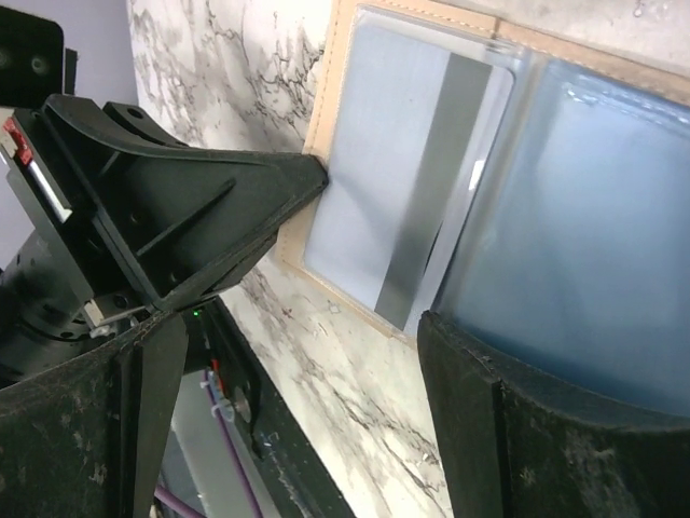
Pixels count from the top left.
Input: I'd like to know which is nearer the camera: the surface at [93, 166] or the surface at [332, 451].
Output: surface at [93, 166]
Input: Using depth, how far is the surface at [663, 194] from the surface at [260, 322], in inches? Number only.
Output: 10.2
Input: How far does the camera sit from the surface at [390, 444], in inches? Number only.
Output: 8.1
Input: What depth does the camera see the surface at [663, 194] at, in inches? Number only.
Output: 3.6
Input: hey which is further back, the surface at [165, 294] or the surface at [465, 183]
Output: surface at [165, 294]
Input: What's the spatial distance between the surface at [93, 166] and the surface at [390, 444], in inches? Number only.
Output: 6.8
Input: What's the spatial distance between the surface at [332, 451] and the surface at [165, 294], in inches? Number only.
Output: 5.6
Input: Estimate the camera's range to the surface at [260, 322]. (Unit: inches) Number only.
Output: 12.5
